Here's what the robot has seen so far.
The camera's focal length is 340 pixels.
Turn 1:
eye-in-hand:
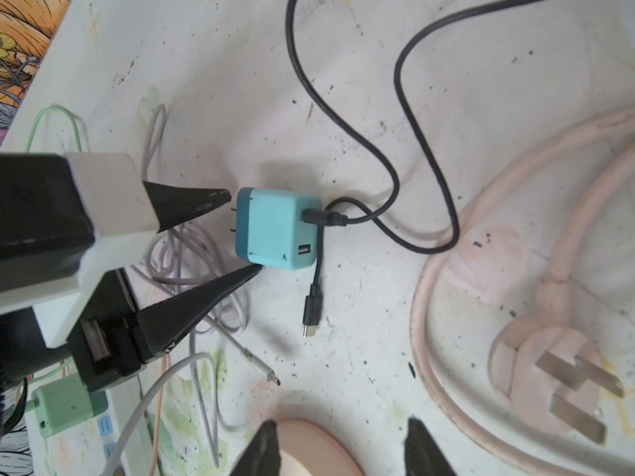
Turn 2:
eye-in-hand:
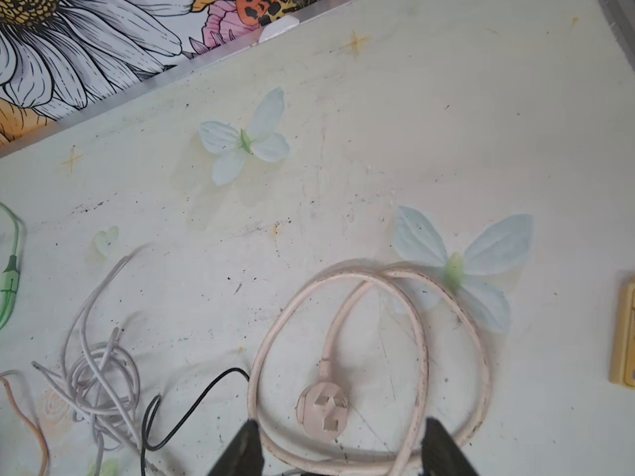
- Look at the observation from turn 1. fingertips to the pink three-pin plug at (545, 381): 8 centimeters.
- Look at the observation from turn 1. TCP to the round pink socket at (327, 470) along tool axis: 5 centimeters.
